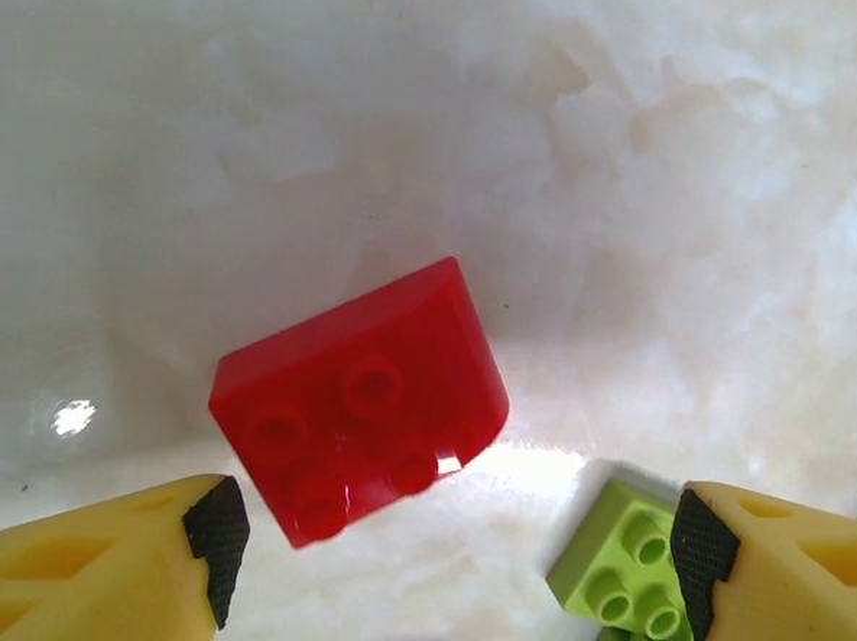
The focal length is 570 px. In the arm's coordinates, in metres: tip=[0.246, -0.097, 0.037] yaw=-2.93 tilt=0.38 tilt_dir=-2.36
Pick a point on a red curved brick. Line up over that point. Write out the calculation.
Red curved brick: pixel (360, 402)
Spot straight below the gripper: (450, 493)
Gap right in the picture ≈ -0.014 m
Gap up in the picture ≈ 0.019 m
Picture right, in the arm's axes = (cos(yaw), sin(yaw)) = (cos(-2.93), sin(-2.93)) = (-0.978, -0.210)
Picture up, in the arm's axes = (-sin(yaw), cos(yaw)) = (0.210, -0.978)
Move = gap right × picture right + gap up × picture up = -0.014 × (-0.978, -0.210) + 0.019 × (0.210, -0.978) = (0.018, -0.016) m
New position = tip + move = (0.246, -0.097) + (0.018, -0.016) = (0.264, -0.113) m
Length of the move = √(0.018² + (-0.016)²) = 0.024 m
Lined up before moving (within 0.02 m)? 0.024 ≥ 0.02, so no
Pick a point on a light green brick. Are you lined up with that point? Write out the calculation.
Light green brick: pixel (625, 585)
Spot straight below the gripper: (450, 493)
Gap right in the picture ≈ 0.047 m
Gap up in the picture ≈ -0.041 m
Picture right, in the arm's axes = (cos(yaw), sin(yaw)) = (cos(-2.93), sin(-2.93)) = (-0.978, -0.210)
Picture up, in the arm's axes = (-sin(yaw), cos(yaw)) = (0.210, -0.978)
Move = gap right × picture right + gap up × picture up = 0.047 × (-0.978, -0.210) + (-0.041) × (0.210, -0.978) = (-0.055, 0.030) m
New position = tip + move = (0.246, -0.097) + (-0.055, 0.030) = (0.191, -0.067) m
Length of the move = √((-0.055)² + 0.030²) = 0.063 m
Lined up (within 0.02 m)? 0.063 ≥ 0.02, so no
